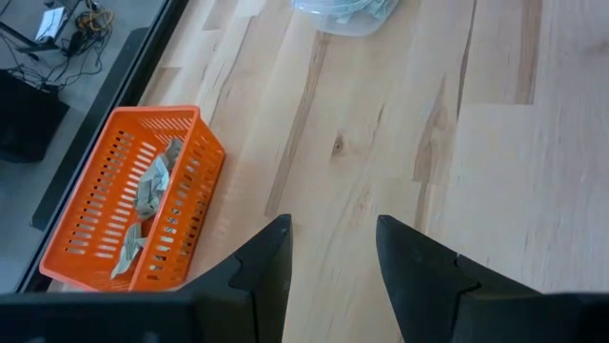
Question: Looking at this photo, what's the depth of pixel <52, 202> (centimetres)? Just the number.
Answer: 181.8

Question: Need the farther of pixel <160, 182> and pixel <427, 203> from the camera.
Answer: pixel <160, 182>

Question: How far is the red bin at <133, 210> located from pixel <101, 198> (centimetres)? Just the number.
Answer: 3.1

Question: How far into the scene is the red bin at <133, 210>, counting from the camera (centimetres)? Just the number.
Answer: 30.1

Question: how far away is pixel <101, 198> from the camera in this shot
[centimetres] Just the number.
Answer: 28.0

Question: Length of the straight line joining pixel <304, 328> and pixel <580, 29> (centimetres)? Just the number.
Answer: 27.3

Question: Taking 7.7 cm as the threshold, is pixel <583, 260> beyond it from the camera?
Answer: Yes

Question: Distance of pixel <580, 29> from camera < 10 cm?
Answer: No

